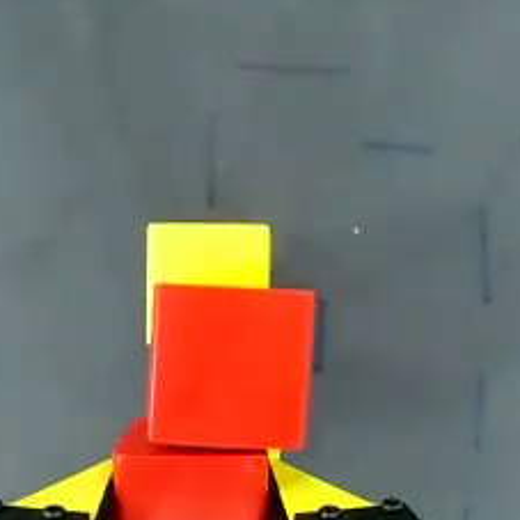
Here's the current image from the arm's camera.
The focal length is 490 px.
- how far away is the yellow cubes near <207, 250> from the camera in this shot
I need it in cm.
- around 11.7cm
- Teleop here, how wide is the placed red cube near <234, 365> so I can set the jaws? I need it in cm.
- around 2.8cm
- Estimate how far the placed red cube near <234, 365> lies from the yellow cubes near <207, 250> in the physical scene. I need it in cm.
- around 4.0cm
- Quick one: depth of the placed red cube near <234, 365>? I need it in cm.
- around 8.4cm
